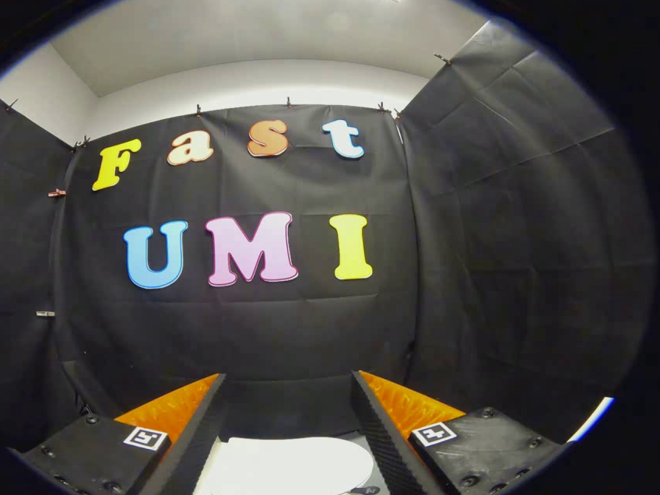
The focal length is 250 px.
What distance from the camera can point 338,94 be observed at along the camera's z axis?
1.478 metres

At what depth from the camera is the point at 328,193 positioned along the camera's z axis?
43.72 inches

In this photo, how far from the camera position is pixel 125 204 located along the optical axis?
0.911 meters

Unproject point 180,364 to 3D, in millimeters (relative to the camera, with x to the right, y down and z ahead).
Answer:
(-587, 536, 793)

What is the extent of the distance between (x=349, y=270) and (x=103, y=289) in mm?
1108

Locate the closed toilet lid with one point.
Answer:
[288,470]

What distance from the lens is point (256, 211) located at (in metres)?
1.018

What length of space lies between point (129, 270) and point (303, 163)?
38.01 inches

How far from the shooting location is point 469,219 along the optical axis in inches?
37.16

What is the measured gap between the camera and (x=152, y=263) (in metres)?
0.871

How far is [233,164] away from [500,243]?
1.180m

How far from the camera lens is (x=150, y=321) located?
2.655 ft

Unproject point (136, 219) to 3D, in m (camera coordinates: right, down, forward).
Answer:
(-0.858, -0.169, 0.907)

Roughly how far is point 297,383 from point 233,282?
0.530 m

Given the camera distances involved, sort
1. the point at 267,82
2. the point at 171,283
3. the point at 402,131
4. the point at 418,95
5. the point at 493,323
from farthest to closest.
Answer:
the point at 267,82 → the point at 402,131 → the point at 418,95 → the point at 171,283 → the point at 493,323

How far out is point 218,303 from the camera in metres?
0.880

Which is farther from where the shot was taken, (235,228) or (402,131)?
(402,131)

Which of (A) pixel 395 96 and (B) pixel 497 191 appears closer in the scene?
(B) pixel 497 191
